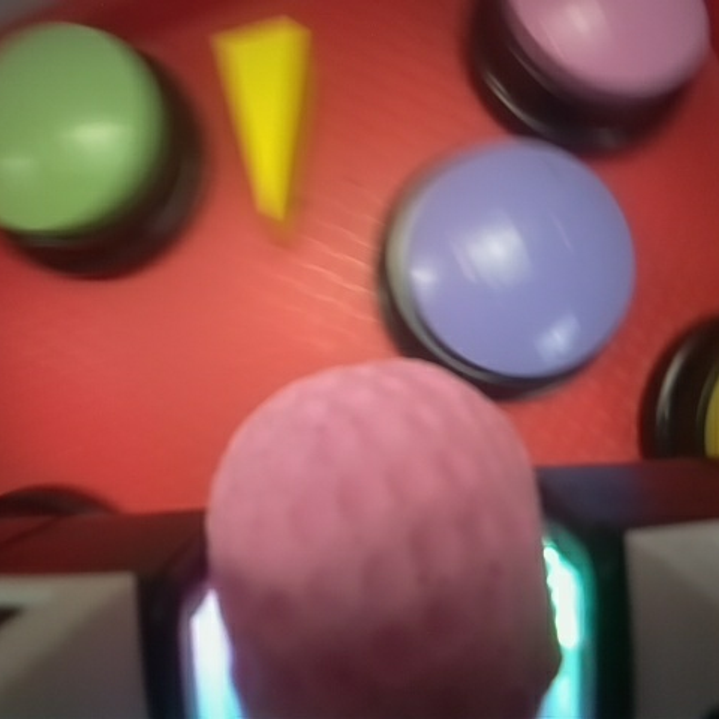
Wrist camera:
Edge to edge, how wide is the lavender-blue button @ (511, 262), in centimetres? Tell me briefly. The lavender-blue button @ (511, 262) has a width of 7.3cm.
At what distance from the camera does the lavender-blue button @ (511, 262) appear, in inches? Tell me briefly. The camera sees the lavender-blue button @ (511, 262) at a depth of 5.7in.
